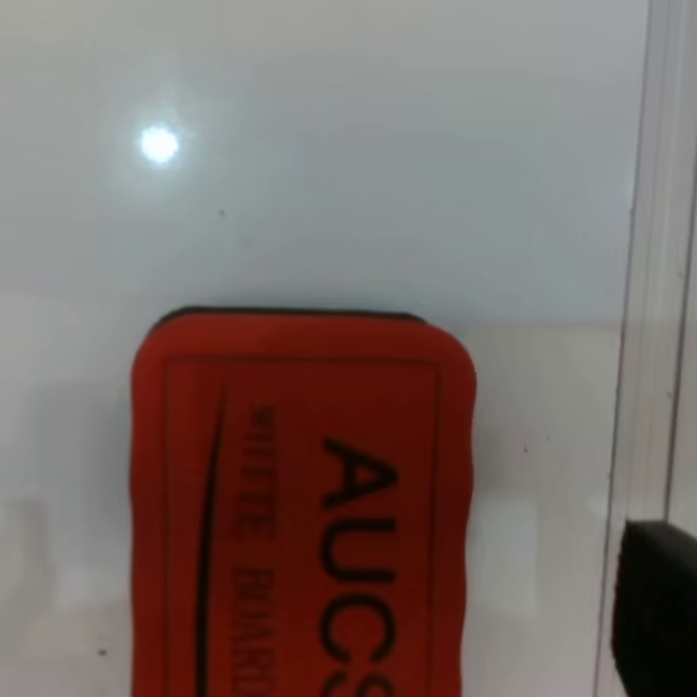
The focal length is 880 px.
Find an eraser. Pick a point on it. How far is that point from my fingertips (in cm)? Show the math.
Where the fingertips would meet: pixel (275, 570), depth ~ 12.0 cm
Eraser: pixel (301, 501), depth ~ 15.7 cm
Forward = object depth - fingertip depth = 15.7 - 12.0 = 3.7 cm
Right of the fingertips ~ 0.5 cm
Down from the fingertips ~ -0.3 cm
Straight-line distance = sqrt(forward**2 + right**2 + down**2) = sqrt(3.7**2 + 0.5**2 + (-0.3)**2) = 3.7 cm
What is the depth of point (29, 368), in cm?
17.2
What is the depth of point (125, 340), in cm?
17.1
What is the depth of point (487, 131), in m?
0.169
